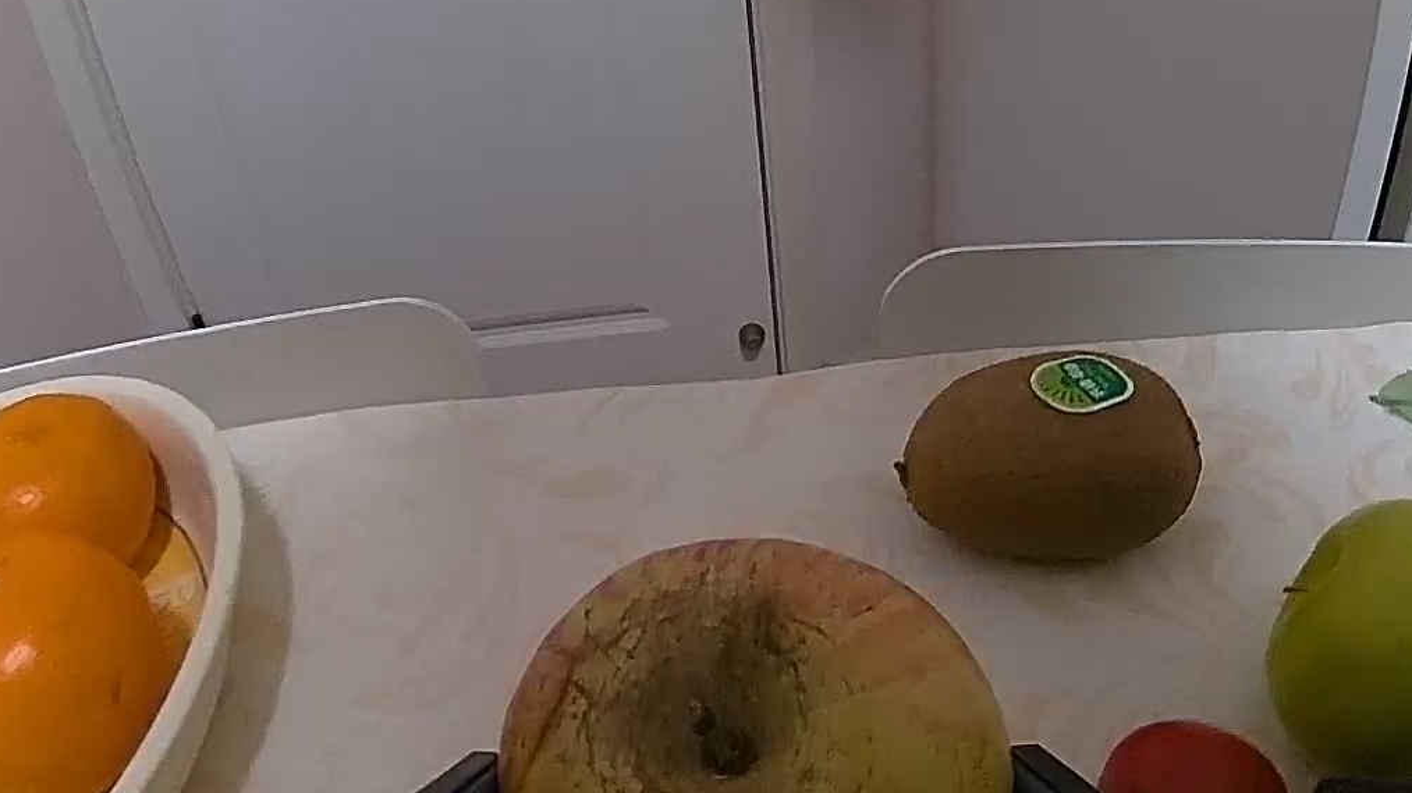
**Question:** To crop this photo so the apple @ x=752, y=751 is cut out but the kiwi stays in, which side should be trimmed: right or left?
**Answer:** left

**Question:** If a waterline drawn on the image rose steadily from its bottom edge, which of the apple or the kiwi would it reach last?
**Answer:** the kiwi

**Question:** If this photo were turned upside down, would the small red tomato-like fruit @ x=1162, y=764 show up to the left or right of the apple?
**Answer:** left

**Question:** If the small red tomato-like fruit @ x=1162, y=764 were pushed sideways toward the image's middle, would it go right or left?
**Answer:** left

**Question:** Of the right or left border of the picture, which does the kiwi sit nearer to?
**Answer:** right

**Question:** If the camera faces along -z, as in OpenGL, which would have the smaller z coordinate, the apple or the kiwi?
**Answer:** the kiwi

